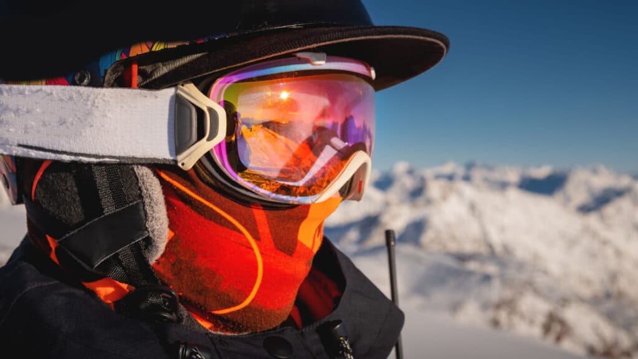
**Question:** Estimate how far from the lens the helmet brim is.
**Answer:** Somewhere near 329 mm.

**Question:** Length of the straight line joining the orange mirrored goggle lens near <293, 126> and the orange neck gaiter near <236, 254>?
**Answer:** Around 104 mm, point to point.

**Question:** What is the depth value of the orange neck gaiter?
**Answer:** I'd say 369 mm.

**Question:** Which sits further from the lens, point <55, 101> or point <308, 299>?
**Answer:** I think point <308, 299>.

**Question:** Checking: how far is the orange mirrored goggle lens from my camera right now?
**Answer:** It's about 374 mm away.

**Question:** Give an estimate of the distance between the helmet brim near <270, 43> and point <55, 101>.
**Answer:** Estimated: 148 mm.

